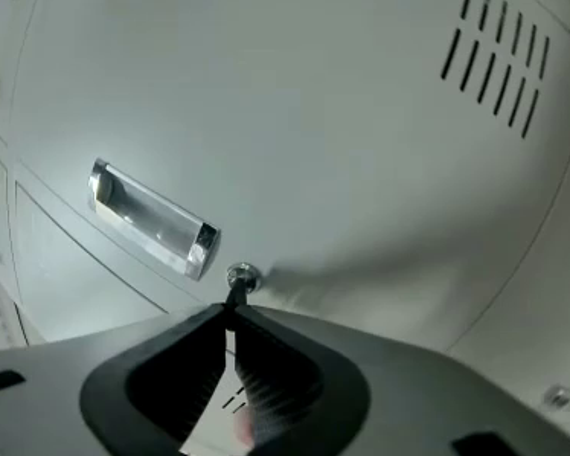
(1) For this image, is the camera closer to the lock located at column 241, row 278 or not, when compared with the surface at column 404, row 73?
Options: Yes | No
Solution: No
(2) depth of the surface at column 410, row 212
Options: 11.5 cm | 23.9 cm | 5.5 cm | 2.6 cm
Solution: 11.5 cm
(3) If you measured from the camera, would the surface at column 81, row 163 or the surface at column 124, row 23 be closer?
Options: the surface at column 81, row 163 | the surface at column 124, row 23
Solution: the surface at column 124, row 23
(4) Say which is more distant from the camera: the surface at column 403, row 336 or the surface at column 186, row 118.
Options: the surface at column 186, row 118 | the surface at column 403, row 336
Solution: the surface at column 403, row 336
